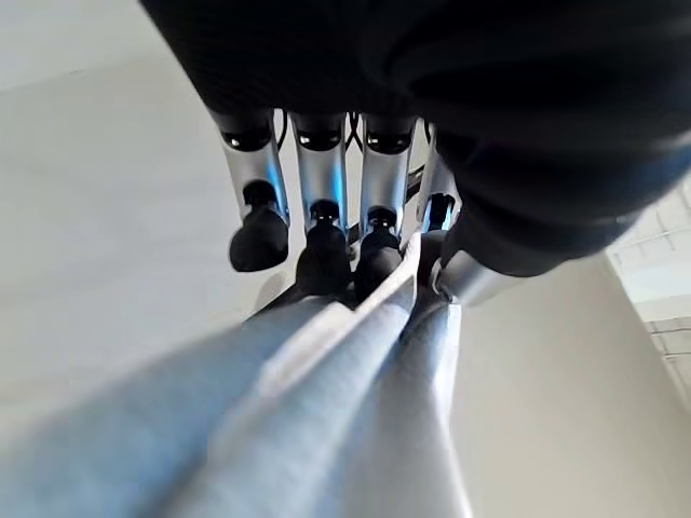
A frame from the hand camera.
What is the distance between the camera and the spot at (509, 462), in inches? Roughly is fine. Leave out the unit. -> 20
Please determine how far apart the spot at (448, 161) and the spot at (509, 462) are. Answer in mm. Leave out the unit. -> 577
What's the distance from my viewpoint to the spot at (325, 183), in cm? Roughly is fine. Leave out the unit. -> 14
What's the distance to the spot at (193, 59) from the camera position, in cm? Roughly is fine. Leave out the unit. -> 7
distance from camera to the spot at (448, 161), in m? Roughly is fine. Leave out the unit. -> 0.07
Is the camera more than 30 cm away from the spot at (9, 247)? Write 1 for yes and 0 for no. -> 1
